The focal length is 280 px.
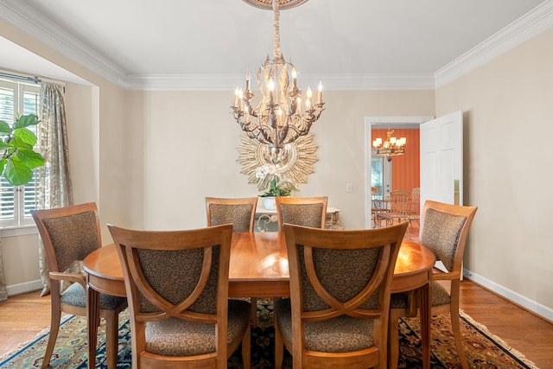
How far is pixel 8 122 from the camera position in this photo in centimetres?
292

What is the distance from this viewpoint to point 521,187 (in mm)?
2650

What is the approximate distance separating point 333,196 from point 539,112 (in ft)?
7.38

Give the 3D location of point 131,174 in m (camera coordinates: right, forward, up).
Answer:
(-2.01, 3.92, 0.13)

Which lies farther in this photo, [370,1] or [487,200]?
[487,200]

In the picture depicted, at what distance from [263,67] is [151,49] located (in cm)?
189

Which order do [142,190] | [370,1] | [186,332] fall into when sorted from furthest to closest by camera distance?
[142,190] → [370,1] → [186,332]

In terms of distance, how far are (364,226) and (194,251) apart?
318cm

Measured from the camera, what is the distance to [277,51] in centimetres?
198

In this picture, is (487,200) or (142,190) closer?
(487,200)

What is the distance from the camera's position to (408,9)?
92.1 inches

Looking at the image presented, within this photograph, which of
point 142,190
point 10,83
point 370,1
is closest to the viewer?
point 370,1

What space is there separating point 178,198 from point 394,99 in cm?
330

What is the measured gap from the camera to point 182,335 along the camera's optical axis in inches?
49.8

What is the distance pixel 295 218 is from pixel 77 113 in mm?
2892

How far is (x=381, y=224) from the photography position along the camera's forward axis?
7.06m

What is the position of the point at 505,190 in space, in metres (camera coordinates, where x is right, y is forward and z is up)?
(2.29, 2.82, -0.06)

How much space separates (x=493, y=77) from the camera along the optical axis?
2.98m

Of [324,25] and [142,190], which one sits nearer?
[324,25]

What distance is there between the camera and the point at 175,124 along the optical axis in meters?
3.93

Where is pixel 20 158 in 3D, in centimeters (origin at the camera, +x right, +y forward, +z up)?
(-214, 236, 22)

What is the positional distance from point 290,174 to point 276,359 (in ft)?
8.39

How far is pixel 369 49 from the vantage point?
122 inches
